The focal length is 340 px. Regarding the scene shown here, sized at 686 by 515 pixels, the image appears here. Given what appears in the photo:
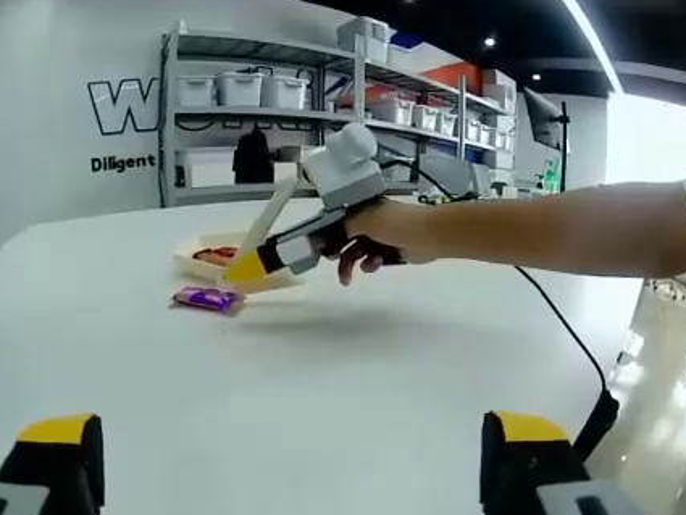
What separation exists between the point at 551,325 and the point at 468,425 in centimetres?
25.7

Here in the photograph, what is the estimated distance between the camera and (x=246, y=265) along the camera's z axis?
333 mm

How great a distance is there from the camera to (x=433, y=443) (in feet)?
0.69

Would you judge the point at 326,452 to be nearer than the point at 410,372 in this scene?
Yes

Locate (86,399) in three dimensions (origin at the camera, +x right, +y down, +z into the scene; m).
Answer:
(-0.199, 0.114, 0.196)

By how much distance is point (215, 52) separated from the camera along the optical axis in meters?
2.20

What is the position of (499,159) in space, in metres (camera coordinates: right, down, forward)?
(2.253, -1.377, 4.330)

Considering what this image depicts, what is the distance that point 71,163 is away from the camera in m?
1.88

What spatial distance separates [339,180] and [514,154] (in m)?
5.23

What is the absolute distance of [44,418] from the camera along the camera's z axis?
160 mm

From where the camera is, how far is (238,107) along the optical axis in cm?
204.4

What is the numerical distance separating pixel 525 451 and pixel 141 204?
282.8 cm

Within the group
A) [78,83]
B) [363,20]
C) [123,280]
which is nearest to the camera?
[123,280]

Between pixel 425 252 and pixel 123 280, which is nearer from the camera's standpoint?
pixel 425 252

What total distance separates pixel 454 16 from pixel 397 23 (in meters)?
0.74

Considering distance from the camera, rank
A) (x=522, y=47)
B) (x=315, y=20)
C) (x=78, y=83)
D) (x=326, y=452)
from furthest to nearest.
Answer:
(x=522, y=47)
(x=315, y=20)
(x=78, y=83)
(x=326, y=452)

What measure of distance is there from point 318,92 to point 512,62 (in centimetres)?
339.6

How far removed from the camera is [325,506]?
156 millimetres

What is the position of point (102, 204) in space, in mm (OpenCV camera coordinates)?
(-1830, -436, 2129)

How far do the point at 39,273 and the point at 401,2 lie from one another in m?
3.95

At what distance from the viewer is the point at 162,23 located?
6.518ft

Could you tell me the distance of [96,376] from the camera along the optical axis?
22.5cm

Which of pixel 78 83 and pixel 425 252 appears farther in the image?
pixel 78 83
